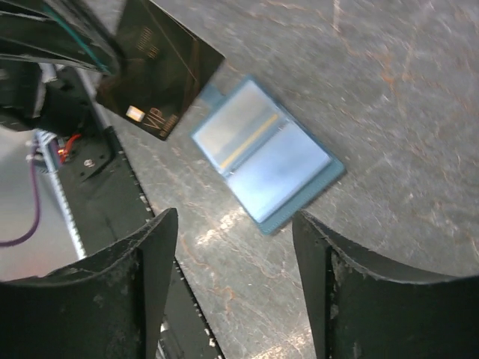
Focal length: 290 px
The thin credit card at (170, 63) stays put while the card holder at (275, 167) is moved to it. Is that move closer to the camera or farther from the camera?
closer
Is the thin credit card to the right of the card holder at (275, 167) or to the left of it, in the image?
left
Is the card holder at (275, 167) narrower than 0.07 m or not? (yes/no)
no
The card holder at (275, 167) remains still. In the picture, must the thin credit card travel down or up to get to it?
down
